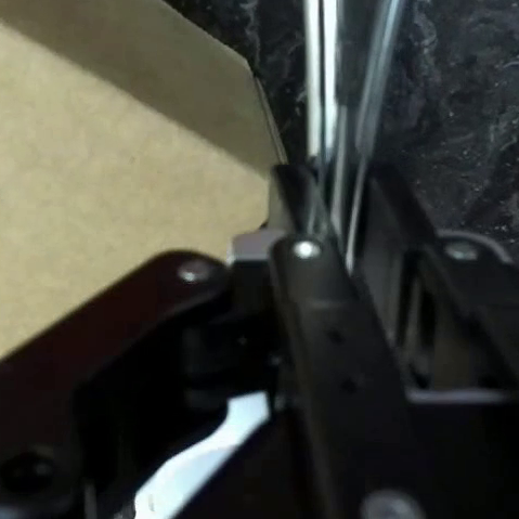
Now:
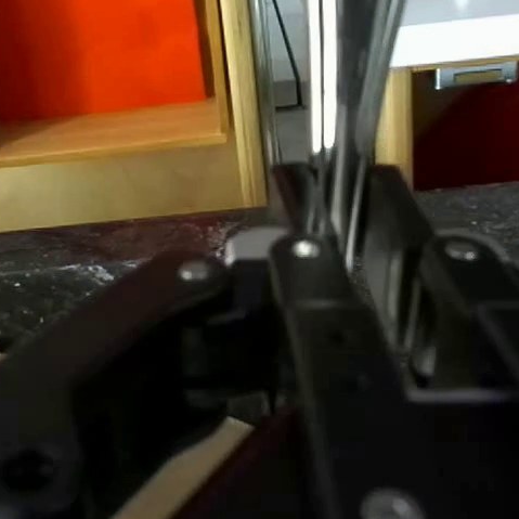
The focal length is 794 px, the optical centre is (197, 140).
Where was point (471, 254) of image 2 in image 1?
on the gripper
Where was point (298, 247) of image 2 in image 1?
on the gripper
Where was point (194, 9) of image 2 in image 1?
out of view
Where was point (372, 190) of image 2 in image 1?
on the gripper
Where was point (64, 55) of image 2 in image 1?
out of view
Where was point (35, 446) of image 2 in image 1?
on the gripper
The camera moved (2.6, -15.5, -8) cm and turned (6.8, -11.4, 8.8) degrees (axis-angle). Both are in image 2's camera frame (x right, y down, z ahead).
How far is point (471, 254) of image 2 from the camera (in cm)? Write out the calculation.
Same point in image 1: it moves with the camera, so can't triangulate
Depth by eye ≈ 12.7 cm
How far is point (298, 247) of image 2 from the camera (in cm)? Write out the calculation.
Same point in image 1: it moves with the camera, so can't triangulate
Depth by eye ≈ 12.7 cm
